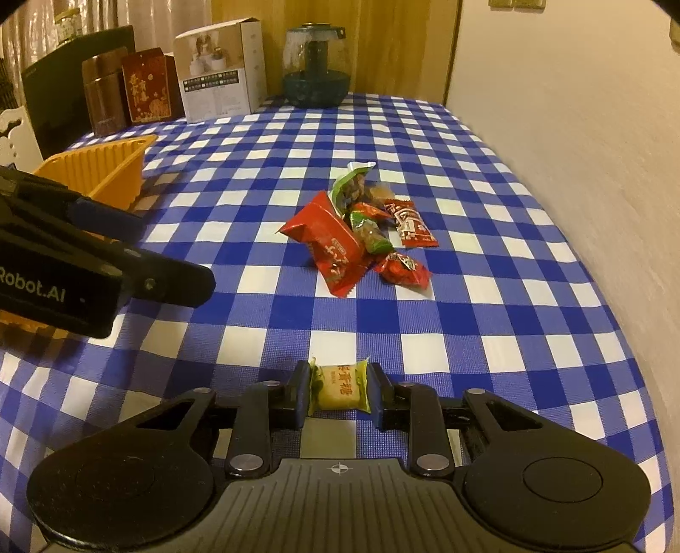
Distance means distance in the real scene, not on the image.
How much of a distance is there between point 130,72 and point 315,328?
2.117 feet

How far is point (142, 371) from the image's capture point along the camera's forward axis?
0.543 feet

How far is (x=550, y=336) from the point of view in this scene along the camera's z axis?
0.626ft

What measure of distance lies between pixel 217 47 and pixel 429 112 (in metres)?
0.410

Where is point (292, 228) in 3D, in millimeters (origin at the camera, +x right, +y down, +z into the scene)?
(-30, -43, 200)

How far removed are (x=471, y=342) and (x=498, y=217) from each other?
0.546 feet

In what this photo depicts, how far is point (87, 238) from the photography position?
0.075 meters

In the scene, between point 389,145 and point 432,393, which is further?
point 389,145

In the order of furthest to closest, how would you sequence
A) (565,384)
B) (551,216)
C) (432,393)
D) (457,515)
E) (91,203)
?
1. (551,216)
2. (565,384)
3. (91,203)
4. (432,393)
5. (457,515)

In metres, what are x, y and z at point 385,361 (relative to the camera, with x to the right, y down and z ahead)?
(0.027, 0.038, 0.180)

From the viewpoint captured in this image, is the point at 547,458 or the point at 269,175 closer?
the point at 547,458

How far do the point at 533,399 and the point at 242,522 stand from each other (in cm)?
18.1

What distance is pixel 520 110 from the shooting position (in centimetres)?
32.8

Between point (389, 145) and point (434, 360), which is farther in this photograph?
point (389, 145)

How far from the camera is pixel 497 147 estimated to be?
0.405 m

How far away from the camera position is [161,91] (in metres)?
0.456

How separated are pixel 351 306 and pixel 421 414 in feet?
0.436

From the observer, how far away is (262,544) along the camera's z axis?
3.7cm

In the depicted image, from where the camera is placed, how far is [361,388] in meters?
0.153

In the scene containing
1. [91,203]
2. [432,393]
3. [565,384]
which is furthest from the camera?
[565,384]

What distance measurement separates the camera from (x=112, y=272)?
0.218 ft

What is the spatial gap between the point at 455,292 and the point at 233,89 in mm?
498

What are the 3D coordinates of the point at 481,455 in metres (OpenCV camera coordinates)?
(0.030, 0.034, 0.056)
